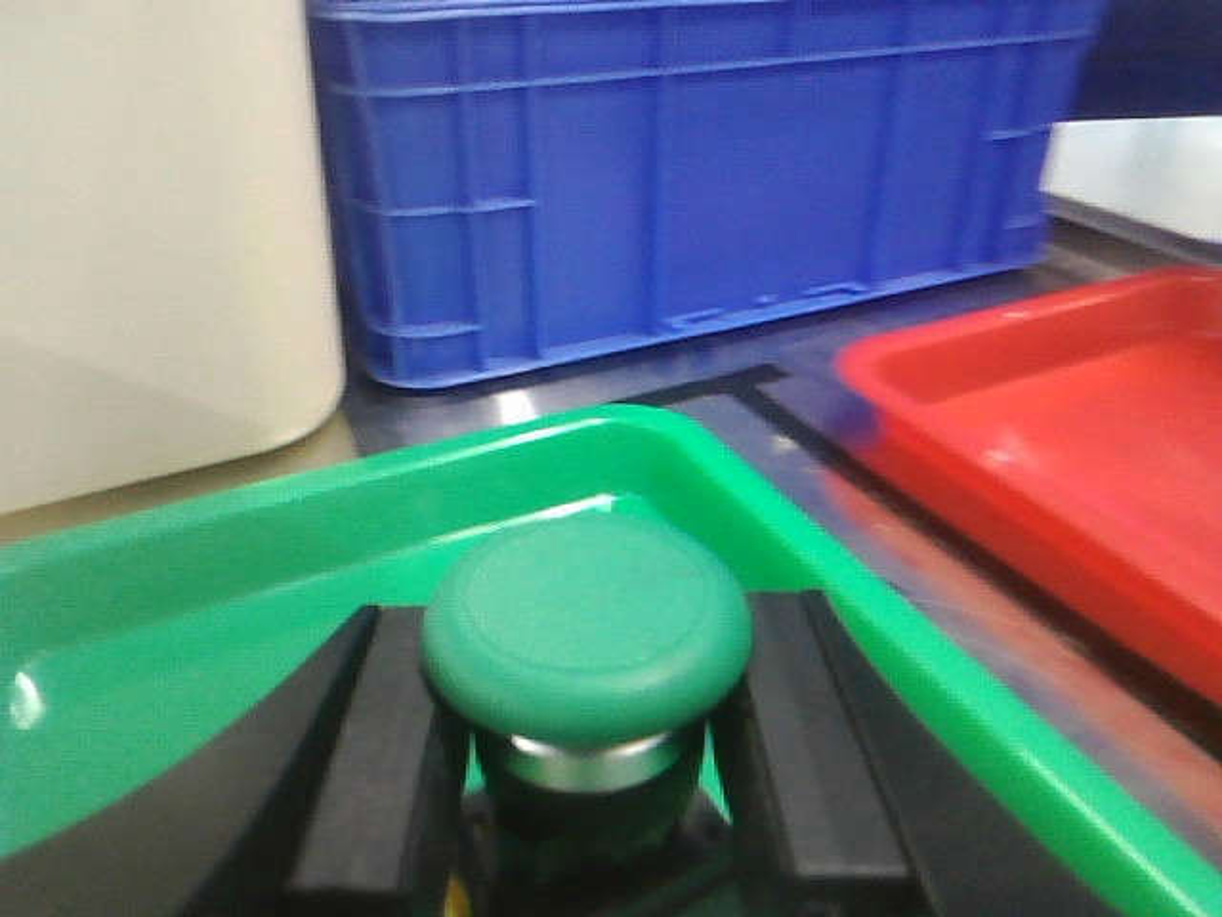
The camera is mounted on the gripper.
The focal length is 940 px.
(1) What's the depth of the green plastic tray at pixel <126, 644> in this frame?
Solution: 30.1 centimeters.
